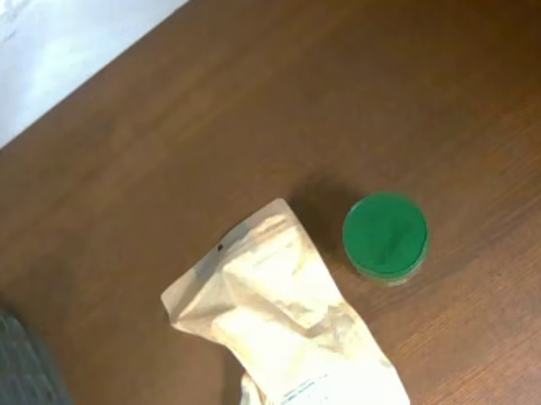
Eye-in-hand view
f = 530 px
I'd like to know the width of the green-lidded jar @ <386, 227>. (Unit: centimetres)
Probably around 6.6 centimetres.
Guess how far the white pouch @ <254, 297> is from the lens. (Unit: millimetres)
Maybe 471 millimetres.
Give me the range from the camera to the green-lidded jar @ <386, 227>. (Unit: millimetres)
Its depth is about 416 millimetres.
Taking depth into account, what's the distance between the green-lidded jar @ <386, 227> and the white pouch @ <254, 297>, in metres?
roughly 0.135 metres
